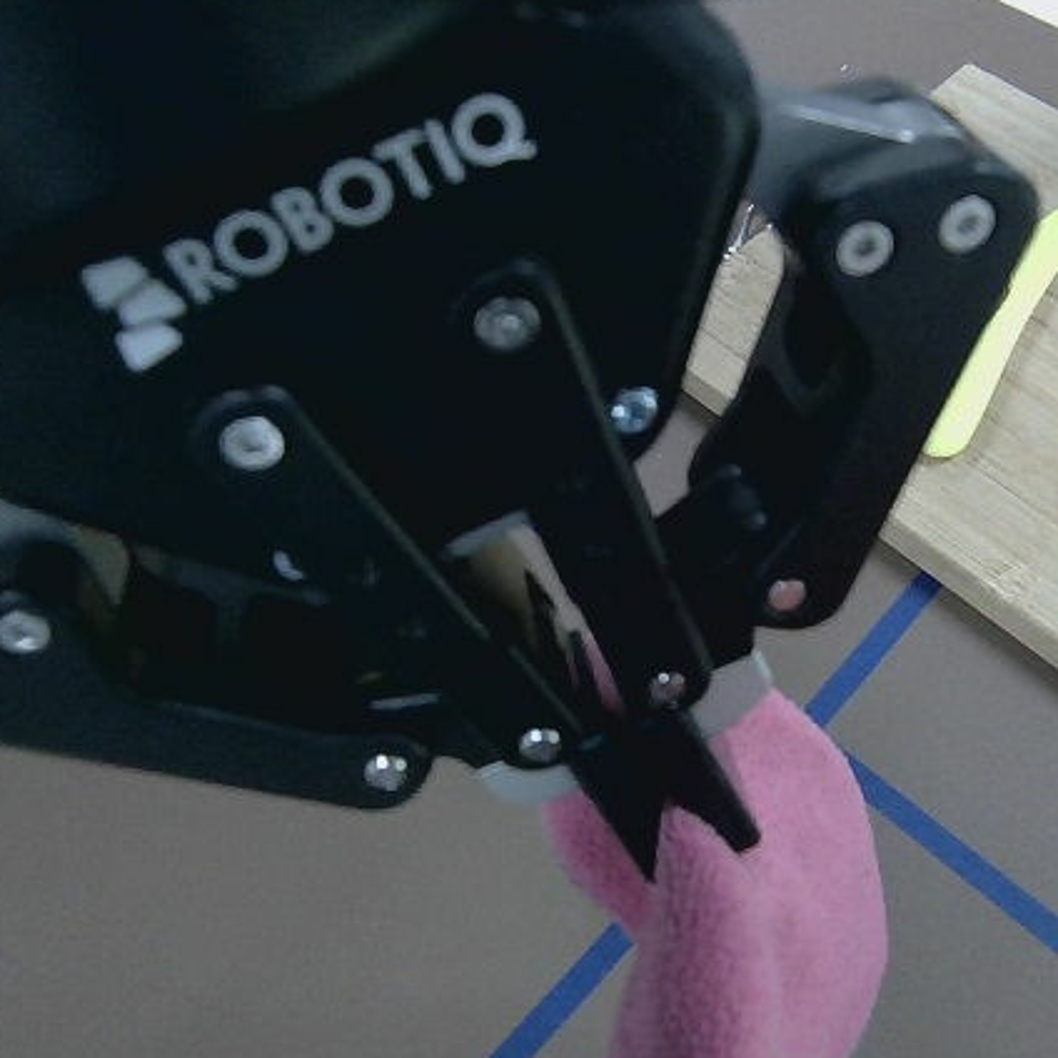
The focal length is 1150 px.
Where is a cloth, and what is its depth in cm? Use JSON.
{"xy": [757, 899], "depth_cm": 16.1}
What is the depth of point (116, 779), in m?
0.415
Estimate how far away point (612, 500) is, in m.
0.116
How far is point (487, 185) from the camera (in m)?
0.088
